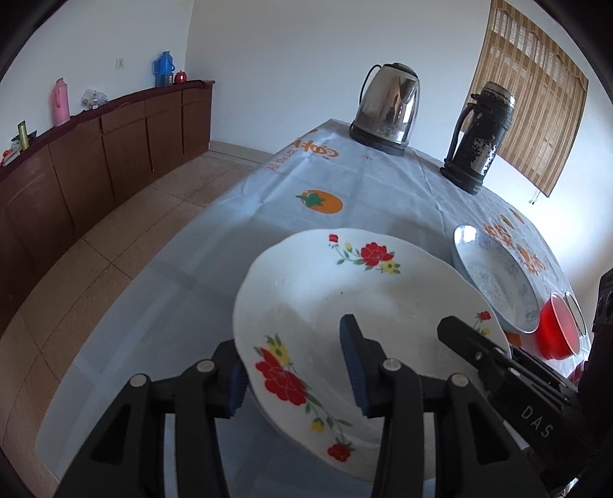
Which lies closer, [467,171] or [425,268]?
[425,268]

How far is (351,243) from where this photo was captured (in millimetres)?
177

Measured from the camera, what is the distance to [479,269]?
9.92 inches

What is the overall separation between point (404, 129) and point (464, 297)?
0.52 metres

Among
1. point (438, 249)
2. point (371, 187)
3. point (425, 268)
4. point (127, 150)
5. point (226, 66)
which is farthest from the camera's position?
point (226, 66)

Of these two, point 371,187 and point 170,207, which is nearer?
point 371,187

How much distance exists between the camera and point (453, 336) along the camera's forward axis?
4.74 inches

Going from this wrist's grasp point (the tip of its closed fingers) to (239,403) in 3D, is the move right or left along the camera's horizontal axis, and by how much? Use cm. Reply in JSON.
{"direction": "left", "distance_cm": 2.2}

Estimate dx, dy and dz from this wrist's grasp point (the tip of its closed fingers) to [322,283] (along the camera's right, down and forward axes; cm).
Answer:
(1.6, -2.0, 2.8)

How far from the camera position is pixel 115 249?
1.13 meters

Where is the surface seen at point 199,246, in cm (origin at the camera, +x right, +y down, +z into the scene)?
(-9.0, -1.4, 19.5)

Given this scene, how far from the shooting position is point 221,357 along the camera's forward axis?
8.5 cm

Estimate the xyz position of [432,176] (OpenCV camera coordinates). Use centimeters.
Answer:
(32.9, -21.1, 48.4)

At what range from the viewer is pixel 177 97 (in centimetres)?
138.6

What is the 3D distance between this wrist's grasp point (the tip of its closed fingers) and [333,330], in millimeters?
26

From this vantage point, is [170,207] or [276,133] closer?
[170,207]

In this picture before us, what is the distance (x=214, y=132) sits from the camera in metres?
2.05

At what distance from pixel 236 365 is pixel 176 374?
72mm

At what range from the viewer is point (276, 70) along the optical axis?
1465mm

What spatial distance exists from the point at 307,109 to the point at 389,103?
150.6 centimetres

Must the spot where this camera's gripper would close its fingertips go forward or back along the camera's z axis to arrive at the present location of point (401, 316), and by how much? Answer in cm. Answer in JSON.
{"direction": "forward", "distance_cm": 2.9}

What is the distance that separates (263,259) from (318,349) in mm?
62

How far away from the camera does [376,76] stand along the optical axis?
42.5cm

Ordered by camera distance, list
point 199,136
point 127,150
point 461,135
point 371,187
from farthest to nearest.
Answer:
point 199,136
point 127,150
point 461,135
point 371,187

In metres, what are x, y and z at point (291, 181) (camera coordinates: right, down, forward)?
(-0.011, -0.109, 0.302)

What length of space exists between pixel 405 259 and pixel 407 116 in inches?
19.81

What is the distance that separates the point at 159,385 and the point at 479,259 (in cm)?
37.3
